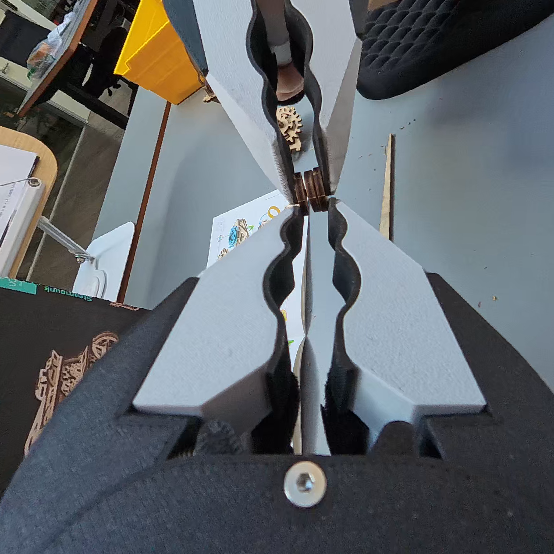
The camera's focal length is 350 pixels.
<question>depth of the black cushion at (465,23)
I need it in cm.</question>
<answer>About 23.5 cm</answer>
<question>How far does the camera sit from point (284,236) in cm?</question>
<answer>About 11.2 cm</answer>
<question>Which lies at a shorter distance from the camera: point (190,366) or the thin wooden strip at (386,186)?</question>
<answer>Point (190,366)</answer>
<question>Can you tell how far the grey table at (533,227) is from the camera in cm?</question>
<answer>About 19.1 cm</answer>
